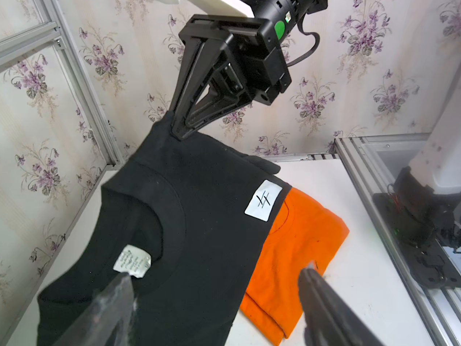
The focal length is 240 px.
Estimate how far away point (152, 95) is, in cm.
72.4
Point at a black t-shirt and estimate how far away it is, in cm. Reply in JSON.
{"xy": [178, 195], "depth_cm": 18.8}
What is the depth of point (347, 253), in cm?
49.0
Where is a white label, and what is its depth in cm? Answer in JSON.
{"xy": [263, 198], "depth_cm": 22.7}
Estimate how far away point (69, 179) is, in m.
0.65
